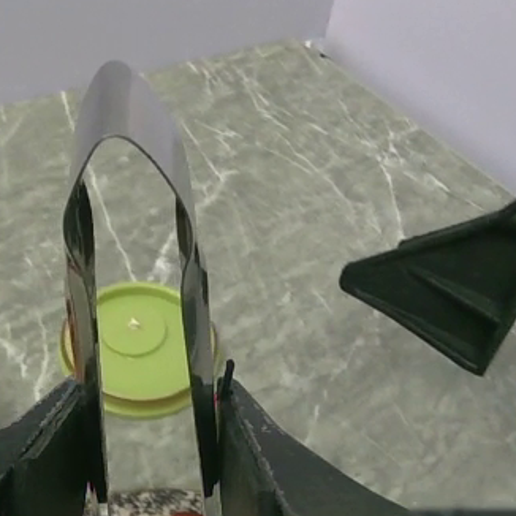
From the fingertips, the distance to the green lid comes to 279 millimetres.
